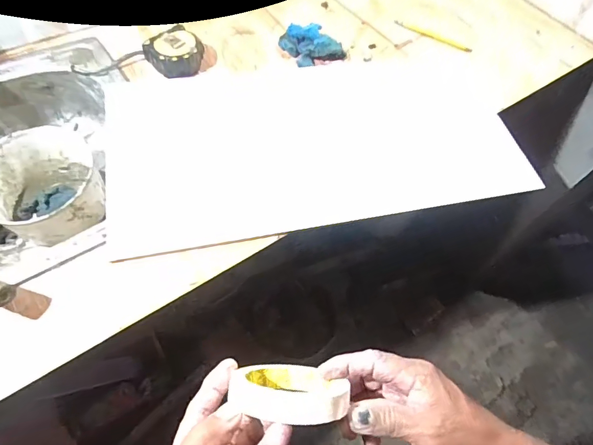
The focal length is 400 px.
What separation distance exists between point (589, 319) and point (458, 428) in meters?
1.481

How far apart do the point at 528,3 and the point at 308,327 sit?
1111 millimetres

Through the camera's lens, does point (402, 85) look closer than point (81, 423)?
Yes

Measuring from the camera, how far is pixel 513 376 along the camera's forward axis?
1.318 metres

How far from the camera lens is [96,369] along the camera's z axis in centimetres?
118.5

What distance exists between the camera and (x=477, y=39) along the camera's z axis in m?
0.775

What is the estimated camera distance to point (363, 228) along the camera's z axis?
1.474m

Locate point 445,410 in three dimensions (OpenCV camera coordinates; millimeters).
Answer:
(112, 142, 299)

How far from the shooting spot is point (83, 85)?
0.661 metres

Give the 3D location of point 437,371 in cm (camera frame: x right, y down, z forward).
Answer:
(11.5, 12.1, 32.4)

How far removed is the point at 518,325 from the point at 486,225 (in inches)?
14.96

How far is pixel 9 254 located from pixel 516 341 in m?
1.474

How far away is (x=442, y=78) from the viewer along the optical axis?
687 mm

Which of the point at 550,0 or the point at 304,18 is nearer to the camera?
the point at 304,18

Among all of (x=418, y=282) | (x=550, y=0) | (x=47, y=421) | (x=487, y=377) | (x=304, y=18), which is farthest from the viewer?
(x=418, y=282)

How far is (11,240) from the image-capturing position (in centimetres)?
65.5

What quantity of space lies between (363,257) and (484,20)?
862mm

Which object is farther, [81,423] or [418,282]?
[418,282]

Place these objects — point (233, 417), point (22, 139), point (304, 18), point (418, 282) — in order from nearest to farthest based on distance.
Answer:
point (233, 417)
point (22, 139)
point (304, 18)
point (418, 282)

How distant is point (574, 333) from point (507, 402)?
1.381 ft

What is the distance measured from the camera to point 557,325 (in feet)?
4.739

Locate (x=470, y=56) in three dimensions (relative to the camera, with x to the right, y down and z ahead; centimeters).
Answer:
(31.7, -30.3, 72.5)

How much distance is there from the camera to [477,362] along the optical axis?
1308 millimetres
